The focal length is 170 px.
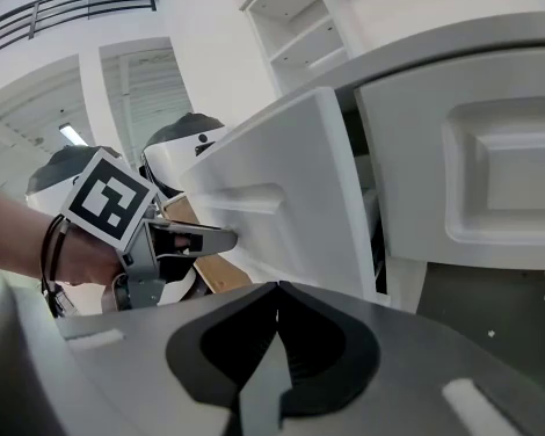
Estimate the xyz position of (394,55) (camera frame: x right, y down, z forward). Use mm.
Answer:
(67, -89, 59)

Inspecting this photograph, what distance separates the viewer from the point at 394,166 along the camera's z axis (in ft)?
0.319

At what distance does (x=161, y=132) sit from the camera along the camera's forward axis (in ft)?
2.673

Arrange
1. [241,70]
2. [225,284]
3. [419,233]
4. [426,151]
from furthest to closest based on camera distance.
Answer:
[241,70] → [225,284] → [419,233] → [426,151]

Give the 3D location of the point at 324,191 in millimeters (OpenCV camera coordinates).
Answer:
(31, -15, 101)

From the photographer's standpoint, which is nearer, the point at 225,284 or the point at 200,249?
the point at 200,249

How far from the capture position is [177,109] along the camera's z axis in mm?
3561

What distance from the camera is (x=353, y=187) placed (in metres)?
0.090

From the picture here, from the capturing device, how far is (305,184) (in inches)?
4.33

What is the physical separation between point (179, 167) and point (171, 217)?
377 millimetres

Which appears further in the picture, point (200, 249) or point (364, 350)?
point (200, 249)

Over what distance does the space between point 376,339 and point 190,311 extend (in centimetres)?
7.8

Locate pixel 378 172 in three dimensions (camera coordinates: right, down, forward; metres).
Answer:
(0.075, -0.031, 0.108)

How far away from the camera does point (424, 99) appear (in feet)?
0.205

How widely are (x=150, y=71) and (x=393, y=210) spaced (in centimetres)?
328.8

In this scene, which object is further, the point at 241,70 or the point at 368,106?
the point at 241,70

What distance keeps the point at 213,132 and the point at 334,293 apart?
1070 mm

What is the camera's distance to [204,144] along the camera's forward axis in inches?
35.19

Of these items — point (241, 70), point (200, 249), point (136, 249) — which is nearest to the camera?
point (136, 249)

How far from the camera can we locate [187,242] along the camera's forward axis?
7.20 inches

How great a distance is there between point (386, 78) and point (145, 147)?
3.912 feet

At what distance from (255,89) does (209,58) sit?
578 mm

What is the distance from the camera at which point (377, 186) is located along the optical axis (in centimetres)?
11.4
